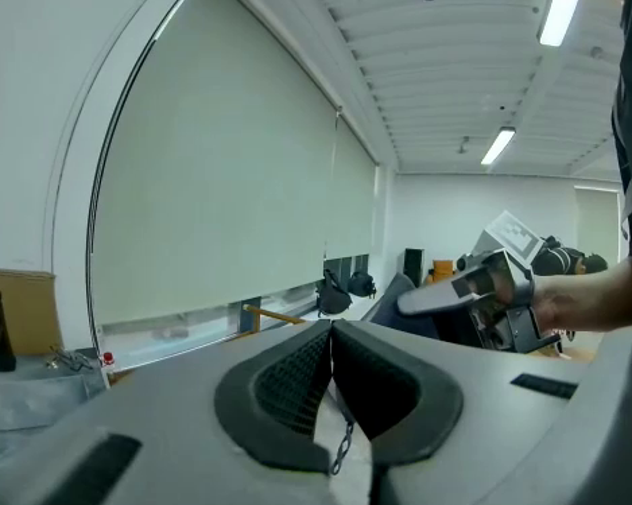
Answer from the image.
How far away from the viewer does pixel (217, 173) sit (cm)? Looks like 94.5 cm.
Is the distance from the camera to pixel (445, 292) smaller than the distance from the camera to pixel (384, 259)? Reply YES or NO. YES
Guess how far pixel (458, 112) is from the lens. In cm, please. Maybe 190.3 cm.
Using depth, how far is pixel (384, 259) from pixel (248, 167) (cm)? I'd say 322.0 cm.
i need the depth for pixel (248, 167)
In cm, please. That's 111.1 cm.
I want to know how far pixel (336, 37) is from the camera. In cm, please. Looks like 123.4 cm.
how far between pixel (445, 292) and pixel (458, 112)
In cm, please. That's roughly 305.6 cm.
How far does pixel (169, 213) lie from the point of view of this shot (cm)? Approximately 76.9 cm.
